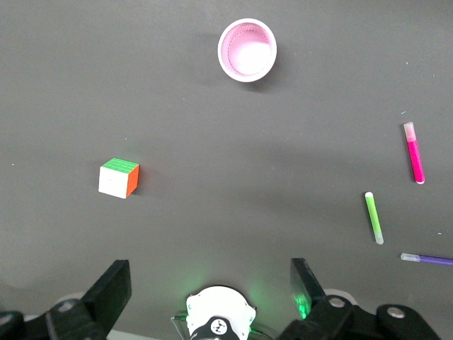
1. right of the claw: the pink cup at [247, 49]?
yes
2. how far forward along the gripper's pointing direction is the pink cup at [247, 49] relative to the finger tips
356 mm
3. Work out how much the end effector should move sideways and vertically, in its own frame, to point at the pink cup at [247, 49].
right 44 mm, up 256 mm
